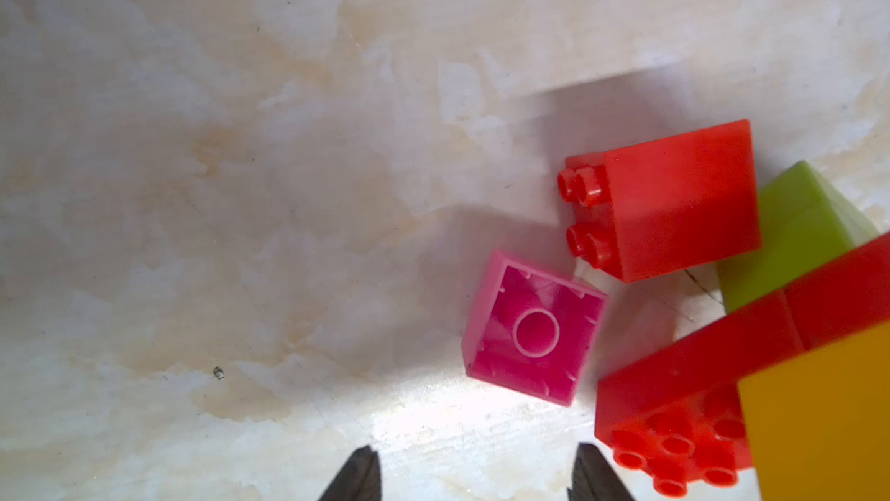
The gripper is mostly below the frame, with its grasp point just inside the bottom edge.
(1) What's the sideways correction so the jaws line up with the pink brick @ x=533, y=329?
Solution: 1.8 centimeters right
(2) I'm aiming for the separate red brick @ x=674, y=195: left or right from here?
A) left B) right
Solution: B
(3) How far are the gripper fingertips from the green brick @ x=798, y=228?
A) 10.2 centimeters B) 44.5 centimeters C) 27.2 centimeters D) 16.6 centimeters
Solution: A
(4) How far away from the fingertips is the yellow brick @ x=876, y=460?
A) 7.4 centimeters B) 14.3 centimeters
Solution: A
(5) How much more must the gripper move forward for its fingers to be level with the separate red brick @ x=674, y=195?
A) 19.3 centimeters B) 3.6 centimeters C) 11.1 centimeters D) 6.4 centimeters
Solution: B
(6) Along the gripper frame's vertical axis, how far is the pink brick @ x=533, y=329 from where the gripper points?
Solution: 1.4 centimeters up
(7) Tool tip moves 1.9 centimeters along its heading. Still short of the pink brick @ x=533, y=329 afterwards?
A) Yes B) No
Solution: A
